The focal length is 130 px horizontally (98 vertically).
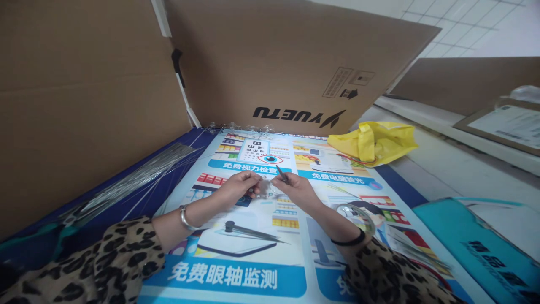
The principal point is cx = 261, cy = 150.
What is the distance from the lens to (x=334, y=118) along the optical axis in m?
0.556

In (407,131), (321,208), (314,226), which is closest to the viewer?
(321,208)

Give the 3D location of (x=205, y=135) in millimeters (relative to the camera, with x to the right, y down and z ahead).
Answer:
(-219, -77, 519)

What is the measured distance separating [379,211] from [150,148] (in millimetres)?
648

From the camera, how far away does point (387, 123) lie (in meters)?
0.481

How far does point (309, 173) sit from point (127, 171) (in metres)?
0.488

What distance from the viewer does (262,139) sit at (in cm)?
53.9

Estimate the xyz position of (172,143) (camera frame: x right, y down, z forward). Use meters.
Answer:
(-0.298, -0.030, 0.445)

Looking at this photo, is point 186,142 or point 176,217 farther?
point 186,142

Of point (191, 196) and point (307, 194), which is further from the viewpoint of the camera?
point (191, 196)

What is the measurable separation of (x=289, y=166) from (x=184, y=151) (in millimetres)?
341

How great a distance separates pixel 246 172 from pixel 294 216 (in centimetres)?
16.6

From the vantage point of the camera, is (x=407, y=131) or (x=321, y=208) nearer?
(x=321, y=208)

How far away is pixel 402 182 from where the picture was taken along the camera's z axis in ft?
1.433

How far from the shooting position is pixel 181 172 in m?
0.357

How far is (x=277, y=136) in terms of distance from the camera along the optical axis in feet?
1.885

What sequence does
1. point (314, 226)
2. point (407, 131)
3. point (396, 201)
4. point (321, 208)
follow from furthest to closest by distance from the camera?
point (407, 131) > point (396, 201) > point (314, 226) > point (321, 208)

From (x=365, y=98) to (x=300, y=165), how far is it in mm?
394

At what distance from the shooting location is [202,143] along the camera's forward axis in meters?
0.471

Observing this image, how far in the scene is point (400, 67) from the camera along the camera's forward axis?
0.398 m

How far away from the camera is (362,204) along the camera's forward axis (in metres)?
0.342

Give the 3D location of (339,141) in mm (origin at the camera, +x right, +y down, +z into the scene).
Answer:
(318, -52, 541)

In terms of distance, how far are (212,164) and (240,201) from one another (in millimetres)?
164
